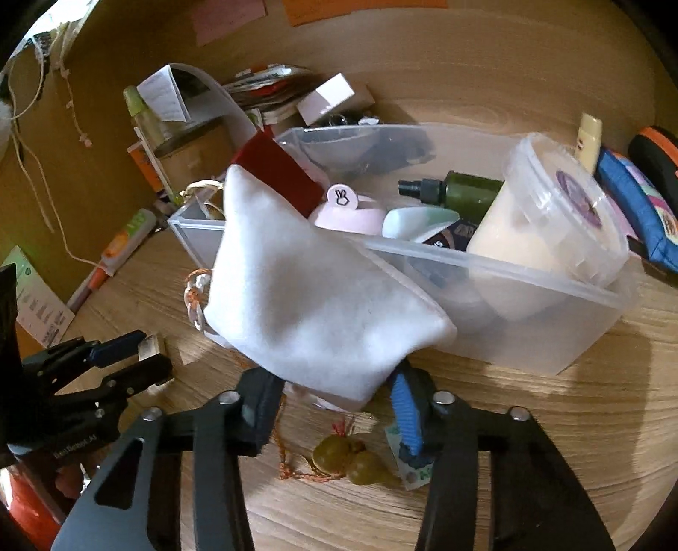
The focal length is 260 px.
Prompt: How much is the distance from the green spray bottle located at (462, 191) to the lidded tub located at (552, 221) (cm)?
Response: 13 centimetres

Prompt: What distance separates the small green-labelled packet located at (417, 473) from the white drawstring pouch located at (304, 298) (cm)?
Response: 9 centimetres

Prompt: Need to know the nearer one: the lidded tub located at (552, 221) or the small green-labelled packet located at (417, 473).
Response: the lidded tub

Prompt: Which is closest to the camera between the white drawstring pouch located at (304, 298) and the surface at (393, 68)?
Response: the white drawstring pouch located at (304, 298)

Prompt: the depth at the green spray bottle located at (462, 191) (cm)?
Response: 18 centimetres

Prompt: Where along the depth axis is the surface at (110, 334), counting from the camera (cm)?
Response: 20 centimetres

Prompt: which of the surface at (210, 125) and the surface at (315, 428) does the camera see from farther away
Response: the surface at (210, 125)

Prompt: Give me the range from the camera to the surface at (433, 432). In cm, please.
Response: 6 centimetres

